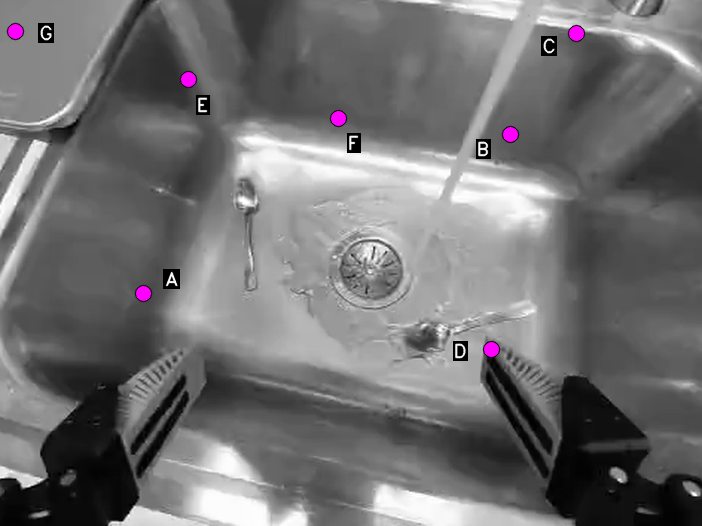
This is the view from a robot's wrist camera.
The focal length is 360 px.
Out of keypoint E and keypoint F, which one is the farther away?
keypoint F

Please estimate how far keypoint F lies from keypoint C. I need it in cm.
26.9cm

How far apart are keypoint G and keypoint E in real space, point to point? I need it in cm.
15.6cm

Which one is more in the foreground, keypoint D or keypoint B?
keypoint D

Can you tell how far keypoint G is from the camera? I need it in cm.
32.3cm

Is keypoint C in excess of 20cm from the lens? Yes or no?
yes

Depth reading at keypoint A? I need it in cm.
39.1cm

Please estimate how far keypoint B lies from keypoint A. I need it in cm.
47.8cm

